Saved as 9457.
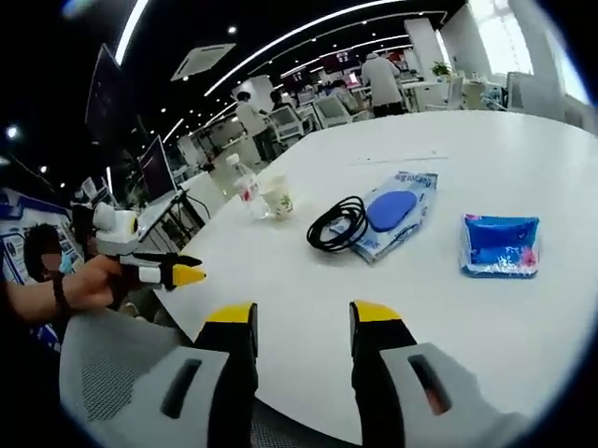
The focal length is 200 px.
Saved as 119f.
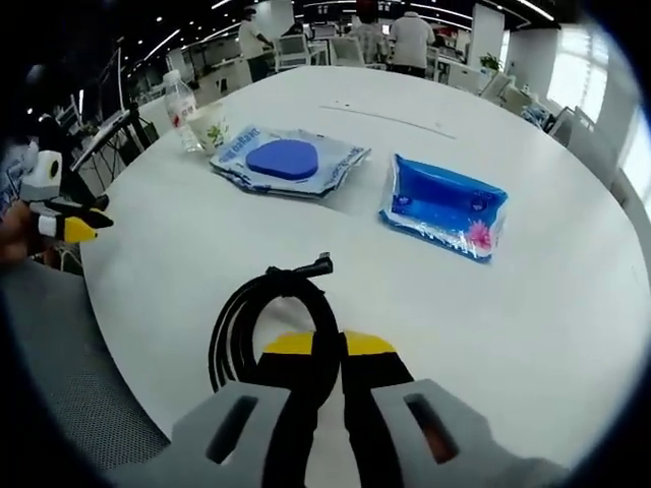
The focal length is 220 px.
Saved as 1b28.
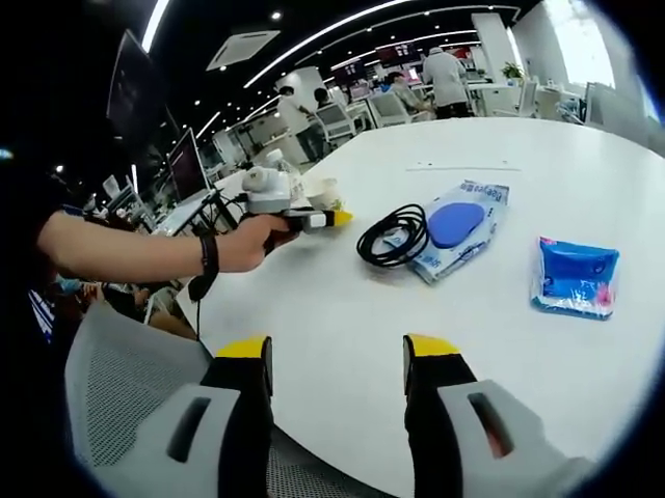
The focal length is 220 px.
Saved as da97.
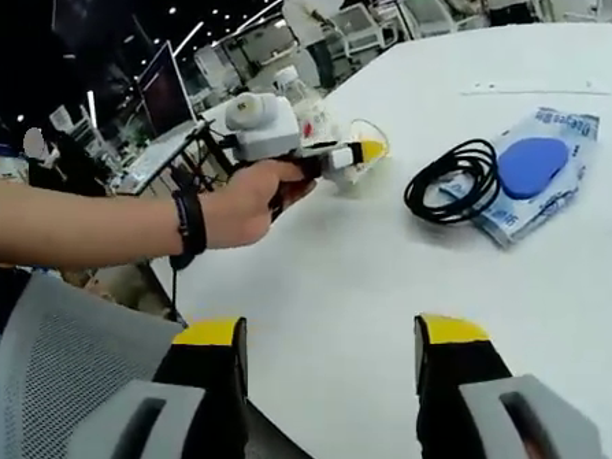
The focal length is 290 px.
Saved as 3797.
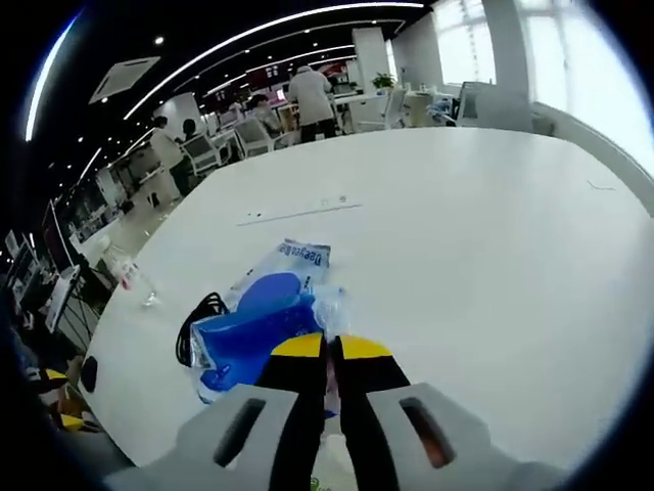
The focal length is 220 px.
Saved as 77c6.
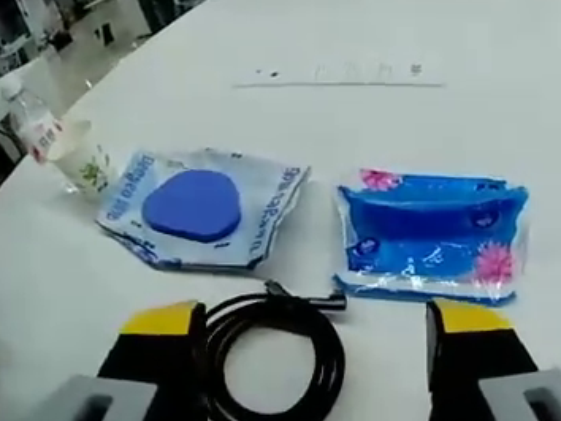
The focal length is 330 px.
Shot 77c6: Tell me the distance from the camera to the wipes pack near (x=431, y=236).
Approx. 21 cm
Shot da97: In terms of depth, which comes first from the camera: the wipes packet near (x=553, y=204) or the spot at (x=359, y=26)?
The wipes packet near (x=553, y=204)
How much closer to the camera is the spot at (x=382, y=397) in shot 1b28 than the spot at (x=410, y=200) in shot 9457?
14 cm
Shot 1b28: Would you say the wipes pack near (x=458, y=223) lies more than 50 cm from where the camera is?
No
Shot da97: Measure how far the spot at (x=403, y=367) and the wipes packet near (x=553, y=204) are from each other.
Approx. 20 cm
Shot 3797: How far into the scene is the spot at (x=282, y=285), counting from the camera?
Approx. 29 cm
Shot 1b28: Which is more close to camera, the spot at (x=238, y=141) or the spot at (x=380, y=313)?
The spot at (x=380, y=313)
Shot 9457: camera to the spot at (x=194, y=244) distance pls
Approx. 56 cm
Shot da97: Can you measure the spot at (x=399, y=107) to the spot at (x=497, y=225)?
Approx. 38 cm
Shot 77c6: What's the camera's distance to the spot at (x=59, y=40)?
Approx. 399 cm
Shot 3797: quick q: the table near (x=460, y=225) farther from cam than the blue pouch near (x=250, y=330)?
Yes
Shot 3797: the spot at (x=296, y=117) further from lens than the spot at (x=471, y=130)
Yes
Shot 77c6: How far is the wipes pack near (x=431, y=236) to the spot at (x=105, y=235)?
Approx. 31 cm
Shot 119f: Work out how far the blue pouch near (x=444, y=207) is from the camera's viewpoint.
Approx. 20 cm
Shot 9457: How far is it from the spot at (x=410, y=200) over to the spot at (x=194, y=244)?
Approx. 59 cm
